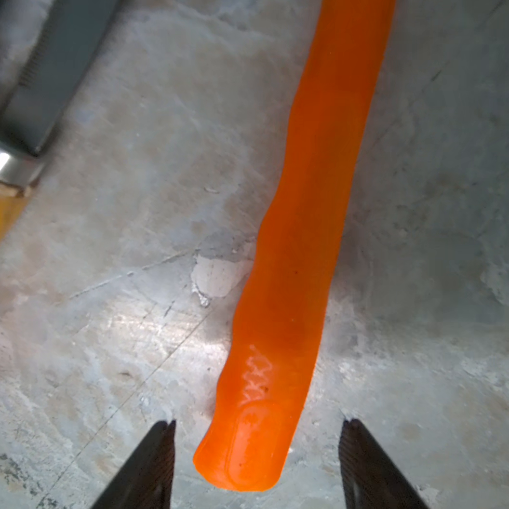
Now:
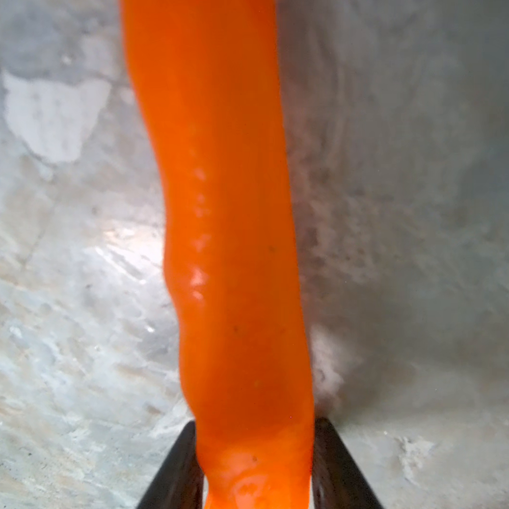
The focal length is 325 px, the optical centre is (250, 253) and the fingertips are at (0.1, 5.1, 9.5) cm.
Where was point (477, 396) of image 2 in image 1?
[463, 449]
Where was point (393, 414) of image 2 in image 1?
[408, 464]
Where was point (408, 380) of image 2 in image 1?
[415, 436]
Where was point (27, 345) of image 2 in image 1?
[149, 412]
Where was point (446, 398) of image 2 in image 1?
[442, 450]
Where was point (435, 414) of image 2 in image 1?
[436, 464]
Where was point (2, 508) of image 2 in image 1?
out of view
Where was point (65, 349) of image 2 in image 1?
[177, 414]
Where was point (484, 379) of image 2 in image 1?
[465, 435]
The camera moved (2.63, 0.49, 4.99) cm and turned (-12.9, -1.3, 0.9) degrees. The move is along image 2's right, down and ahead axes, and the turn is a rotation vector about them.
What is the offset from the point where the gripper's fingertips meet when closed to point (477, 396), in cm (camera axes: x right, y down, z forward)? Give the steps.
Match in image 1: (463, 449)
Lens distortion: small, but non-square pixels can throw off triangulation
Depth by eye: about 8.0 cm
Right of the camera: about 5.5 cm
Down from the camera: about 3.3 cm
From the fingertips = (right, down, depth) - fingertips = (5.5, 3.3, 8.0) - (0.1, 5.1, 9.5) = (5.4, -1.8, -1.5) cm
Is that point where the fingertips would close? no
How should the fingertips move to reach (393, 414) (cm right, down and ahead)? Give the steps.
Match in image 1: (408, 464)
Lens distortion: small, but non-square pixels can throw off triangulation
Depth by eye: about 8.7 cm
Right of the camera: about 3.8 cm
Down from the camera: about 4.0 cm
From the fingertips = (right, down, depth) - fingertips = (3.8, 4.0, 8.7) - (0.1, 5.1, 9.5) = (3.7, -1.1, -0.8) cm
Is that point where the fingertips would close? maybe
